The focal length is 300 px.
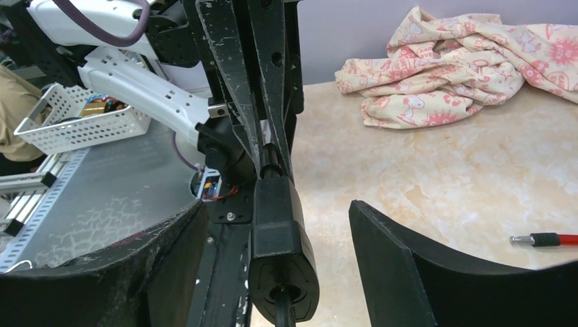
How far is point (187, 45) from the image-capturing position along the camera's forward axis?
0.966ft

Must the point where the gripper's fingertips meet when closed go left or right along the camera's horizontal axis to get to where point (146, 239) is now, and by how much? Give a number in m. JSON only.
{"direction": "left", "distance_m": 0.040}

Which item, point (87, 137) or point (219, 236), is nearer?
point (219, 236)

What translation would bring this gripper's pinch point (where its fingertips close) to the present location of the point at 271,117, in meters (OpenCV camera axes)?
(-0.007, -0.050, 0.034)

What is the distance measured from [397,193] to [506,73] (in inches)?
11.11

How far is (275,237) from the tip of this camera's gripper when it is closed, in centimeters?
3.6

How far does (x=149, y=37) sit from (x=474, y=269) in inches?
13.65

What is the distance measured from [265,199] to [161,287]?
55 mm

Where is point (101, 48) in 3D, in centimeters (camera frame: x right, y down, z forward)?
(-27.4, -17.1, 42.5)

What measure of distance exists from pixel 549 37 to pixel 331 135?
435mm

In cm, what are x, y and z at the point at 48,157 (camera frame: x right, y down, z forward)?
(-61.3, -2.0, 74.2)

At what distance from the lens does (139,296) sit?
77 mm

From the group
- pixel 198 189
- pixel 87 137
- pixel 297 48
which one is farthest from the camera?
pixel 87 137

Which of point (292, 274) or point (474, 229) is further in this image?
point (474, 229)

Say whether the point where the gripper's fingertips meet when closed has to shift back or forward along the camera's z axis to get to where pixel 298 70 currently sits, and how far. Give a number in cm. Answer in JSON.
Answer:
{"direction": "forward", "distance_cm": 7.5}

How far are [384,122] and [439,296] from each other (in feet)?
1.68

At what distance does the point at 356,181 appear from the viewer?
19.51 inches

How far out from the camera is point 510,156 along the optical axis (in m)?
0.46

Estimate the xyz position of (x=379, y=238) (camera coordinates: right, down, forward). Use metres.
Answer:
(0.032, 0.026, 0.104)

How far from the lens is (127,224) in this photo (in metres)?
0.54

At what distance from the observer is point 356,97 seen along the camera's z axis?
630 millimetres

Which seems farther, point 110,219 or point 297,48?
point 110,219

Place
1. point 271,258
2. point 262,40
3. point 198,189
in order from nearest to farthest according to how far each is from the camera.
point 271,258
point 262,40
point 198,189

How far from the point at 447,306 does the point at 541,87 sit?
0.61 metres

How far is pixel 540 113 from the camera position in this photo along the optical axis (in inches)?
19.54

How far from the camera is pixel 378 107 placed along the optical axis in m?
0.54

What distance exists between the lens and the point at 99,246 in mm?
522
